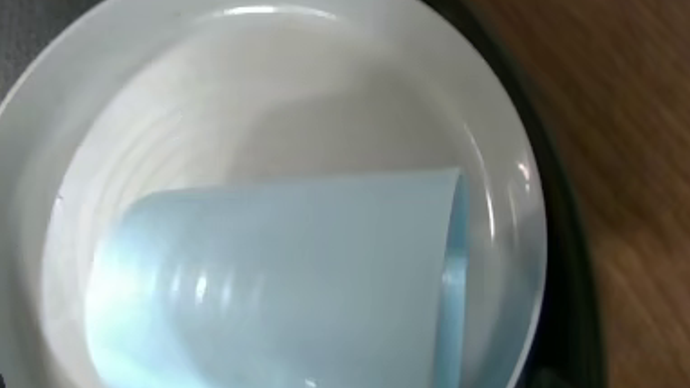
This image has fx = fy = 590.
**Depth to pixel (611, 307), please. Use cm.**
18.1

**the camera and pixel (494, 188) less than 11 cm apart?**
No.

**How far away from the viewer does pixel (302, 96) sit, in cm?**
20.3

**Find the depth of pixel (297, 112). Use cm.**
20.2

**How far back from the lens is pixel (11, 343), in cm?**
18.0

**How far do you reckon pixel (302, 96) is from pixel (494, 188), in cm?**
7.0

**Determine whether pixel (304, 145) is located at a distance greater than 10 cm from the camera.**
Yes.

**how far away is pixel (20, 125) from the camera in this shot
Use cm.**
19.3

